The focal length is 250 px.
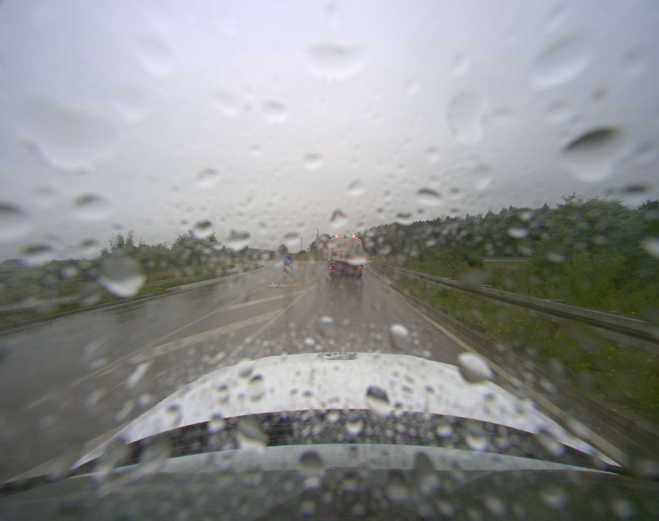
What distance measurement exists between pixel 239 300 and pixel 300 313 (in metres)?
4.97

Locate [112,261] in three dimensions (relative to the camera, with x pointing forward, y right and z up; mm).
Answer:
(19632, -17627, -195)

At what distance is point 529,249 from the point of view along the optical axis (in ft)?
31.6

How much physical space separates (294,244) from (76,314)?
350 inches

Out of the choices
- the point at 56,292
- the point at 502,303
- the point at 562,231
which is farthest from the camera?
the point at 56,292

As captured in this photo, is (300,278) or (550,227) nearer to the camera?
(550,227)

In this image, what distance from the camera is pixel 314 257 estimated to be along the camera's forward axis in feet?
46.0

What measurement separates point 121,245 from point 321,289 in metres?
16.3

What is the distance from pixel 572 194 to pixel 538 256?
2.46 metres

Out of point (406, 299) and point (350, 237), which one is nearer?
point (406, 299)

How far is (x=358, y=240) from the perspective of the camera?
16987 millimetres

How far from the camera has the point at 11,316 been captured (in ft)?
21.8

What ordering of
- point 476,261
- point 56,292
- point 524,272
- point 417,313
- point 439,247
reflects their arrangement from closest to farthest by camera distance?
point 417,313, point 524,272, point 56,292, point 476,261, point 439,247

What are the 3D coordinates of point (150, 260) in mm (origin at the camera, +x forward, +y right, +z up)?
(22891, -17011, -155)

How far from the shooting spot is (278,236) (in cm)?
1378

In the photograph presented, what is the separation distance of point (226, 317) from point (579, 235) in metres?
12.2

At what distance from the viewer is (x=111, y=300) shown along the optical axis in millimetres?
9401

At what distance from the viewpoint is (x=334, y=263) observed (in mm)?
17015

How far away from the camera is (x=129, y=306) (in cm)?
1053

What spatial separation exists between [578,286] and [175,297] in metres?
17.1

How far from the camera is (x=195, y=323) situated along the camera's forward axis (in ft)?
20.0

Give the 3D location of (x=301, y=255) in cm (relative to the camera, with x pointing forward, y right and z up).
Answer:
(1401, -186, 19)

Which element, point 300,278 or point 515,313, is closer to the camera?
point 515,313
